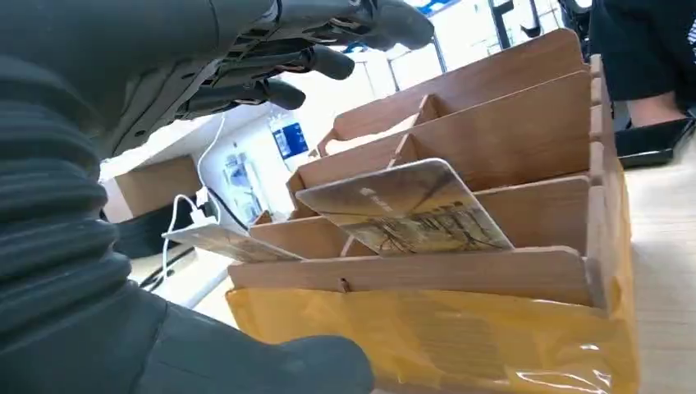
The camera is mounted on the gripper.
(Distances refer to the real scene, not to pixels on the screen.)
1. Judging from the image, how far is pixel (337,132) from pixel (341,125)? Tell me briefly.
It comes to 0.008 meters.
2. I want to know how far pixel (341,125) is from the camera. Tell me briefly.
Somewhere near 0.342 meters.
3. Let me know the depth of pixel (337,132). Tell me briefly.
About 0.344 meters.
